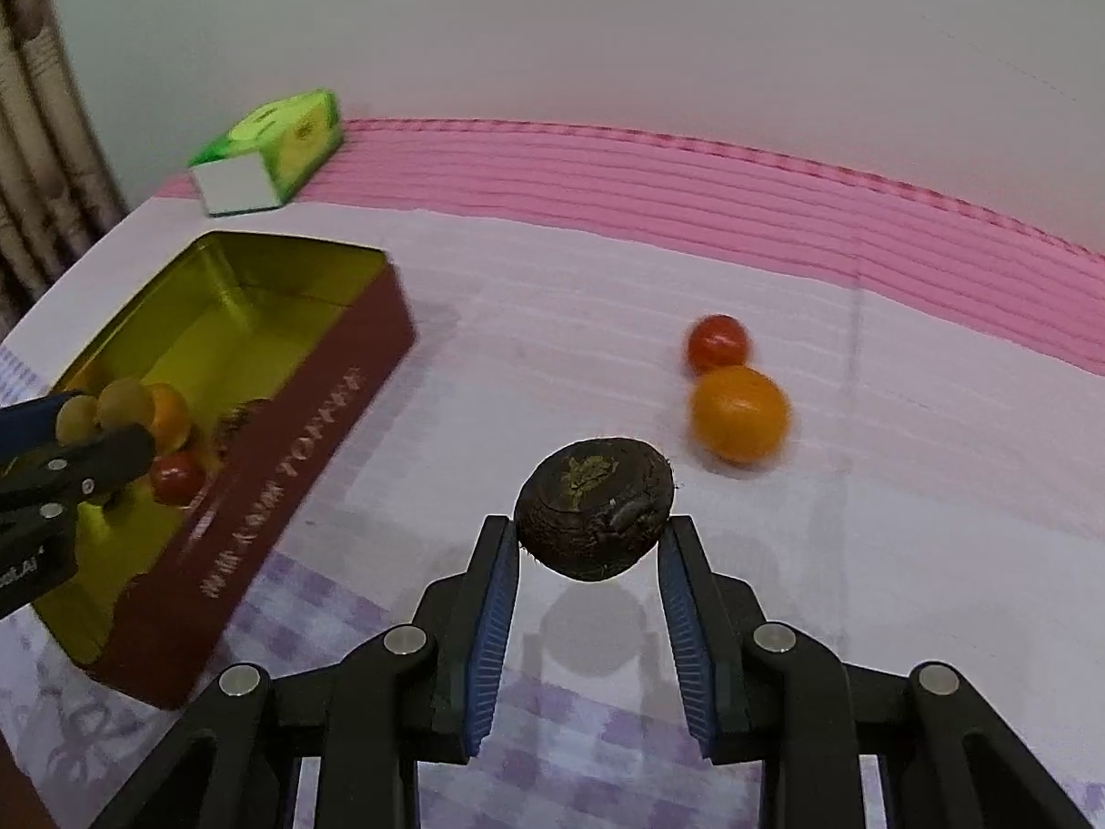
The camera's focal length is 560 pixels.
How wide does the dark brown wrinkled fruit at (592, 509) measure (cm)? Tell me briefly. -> Around 3.0 cm, I'd say.
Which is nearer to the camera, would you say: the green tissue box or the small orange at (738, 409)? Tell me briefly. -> The small orange, I think.
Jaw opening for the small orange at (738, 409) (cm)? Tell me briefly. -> About 4.0 cm.
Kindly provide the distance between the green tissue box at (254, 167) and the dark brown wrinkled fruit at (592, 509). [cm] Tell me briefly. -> I'd say 43.8 cm.
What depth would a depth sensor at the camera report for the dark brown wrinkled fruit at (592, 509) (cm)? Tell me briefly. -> Roughly 10.9 cm.
